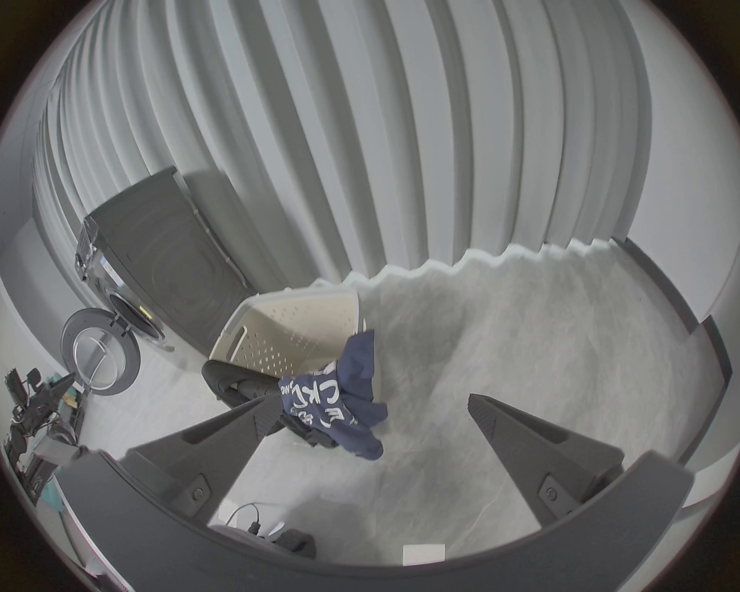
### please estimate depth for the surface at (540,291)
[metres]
Around 0.748 metres

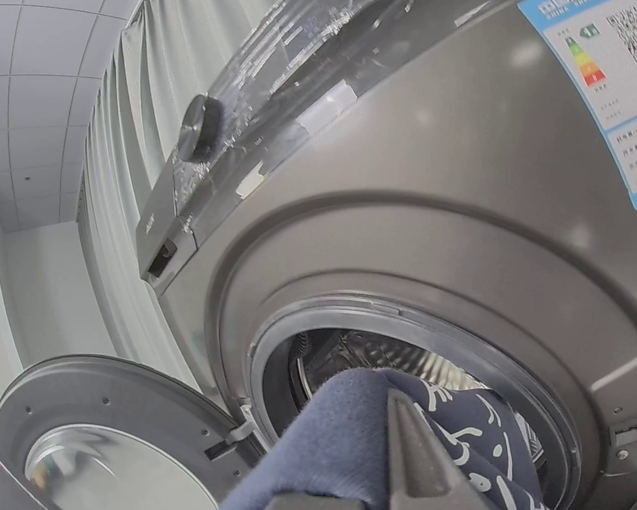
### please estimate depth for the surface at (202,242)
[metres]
Around 0.278 metres

